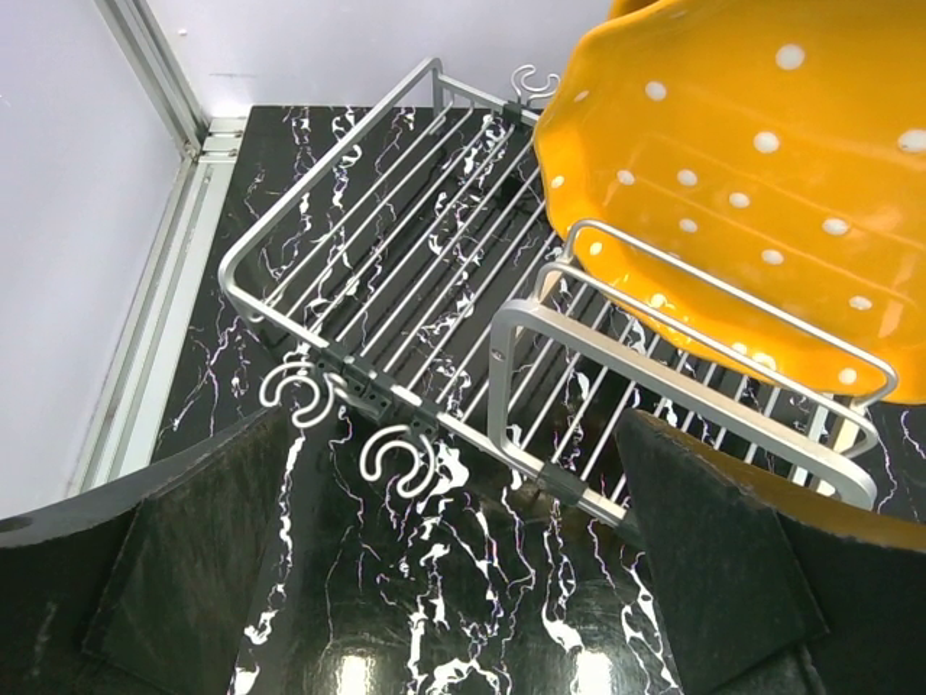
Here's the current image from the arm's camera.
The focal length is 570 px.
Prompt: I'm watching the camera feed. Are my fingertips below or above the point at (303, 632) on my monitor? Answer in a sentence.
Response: In the camera image, the fingertips are above the point at (303, 632).

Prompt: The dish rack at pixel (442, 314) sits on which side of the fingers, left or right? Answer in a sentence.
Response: In this image, the dish rack at pixel (442, 314) sits on the gripper's left.

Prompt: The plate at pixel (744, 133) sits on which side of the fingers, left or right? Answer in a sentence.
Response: In this image, the plate at pixel (744, 133) sits on the gripper's right.

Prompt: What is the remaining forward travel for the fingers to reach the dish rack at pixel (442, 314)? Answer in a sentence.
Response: In the gripper's forward direction, the gap from the tips to the dish rack at pixel (442, 314) measures 270 millimetres.

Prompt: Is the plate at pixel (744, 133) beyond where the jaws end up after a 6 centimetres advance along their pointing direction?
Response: yes

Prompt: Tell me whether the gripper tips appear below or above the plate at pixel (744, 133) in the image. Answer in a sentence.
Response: In the image, the gripper tips are below the plate at pixel (744, 133).

